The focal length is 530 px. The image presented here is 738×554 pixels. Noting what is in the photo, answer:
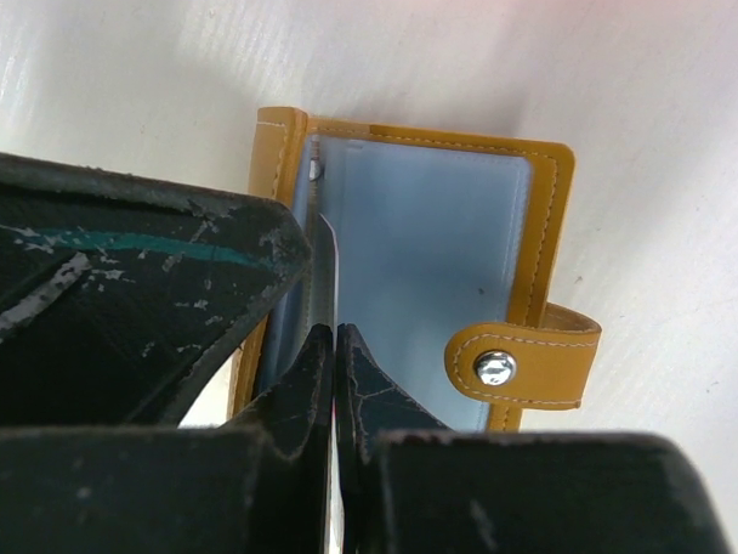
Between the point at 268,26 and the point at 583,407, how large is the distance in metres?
0.167

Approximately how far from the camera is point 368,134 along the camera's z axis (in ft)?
0.503

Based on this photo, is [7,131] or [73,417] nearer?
[73,417]

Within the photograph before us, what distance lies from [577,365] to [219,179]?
11.8 centimetres

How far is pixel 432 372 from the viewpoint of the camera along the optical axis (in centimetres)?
15.1

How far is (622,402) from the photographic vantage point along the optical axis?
19.4cm

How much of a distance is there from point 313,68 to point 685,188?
124mm

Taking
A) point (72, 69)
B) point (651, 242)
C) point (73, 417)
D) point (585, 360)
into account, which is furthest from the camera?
point (651, 242)

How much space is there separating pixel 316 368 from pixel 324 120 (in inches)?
3.20

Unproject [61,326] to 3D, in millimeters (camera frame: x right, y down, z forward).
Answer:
(-37, 6, 60)

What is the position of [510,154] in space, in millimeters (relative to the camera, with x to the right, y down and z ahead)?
(37, -32, 139)

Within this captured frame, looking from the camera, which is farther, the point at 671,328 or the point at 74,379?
the point at 671,328

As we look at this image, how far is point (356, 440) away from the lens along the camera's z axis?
0.071 meters

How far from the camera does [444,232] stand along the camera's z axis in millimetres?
144

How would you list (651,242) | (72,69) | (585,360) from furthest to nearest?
1. (651,242)
2. (72,69)
3. (585,360)

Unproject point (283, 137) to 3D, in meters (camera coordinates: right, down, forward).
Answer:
(-0.021, -0.034, 0.128)

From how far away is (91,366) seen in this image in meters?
0.063

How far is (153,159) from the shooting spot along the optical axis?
16.4 centimetres

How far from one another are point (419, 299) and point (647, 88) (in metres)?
0.097

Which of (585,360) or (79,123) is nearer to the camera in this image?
(585,360)

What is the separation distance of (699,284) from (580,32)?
0.304ft

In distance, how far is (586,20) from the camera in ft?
0.516

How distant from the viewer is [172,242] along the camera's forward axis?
0.071 m
